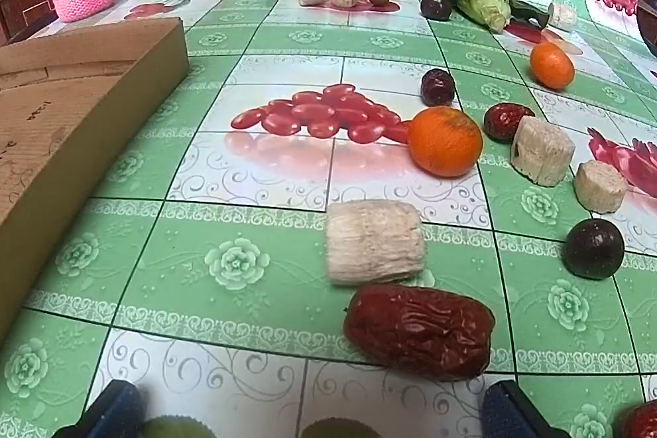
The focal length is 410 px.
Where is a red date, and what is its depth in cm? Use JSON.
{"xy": [421, 332], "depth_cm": 10.4}
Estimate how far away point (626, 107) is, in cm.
23.1
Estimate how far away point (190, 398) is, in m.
0.112
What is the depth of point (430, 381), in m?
0.115
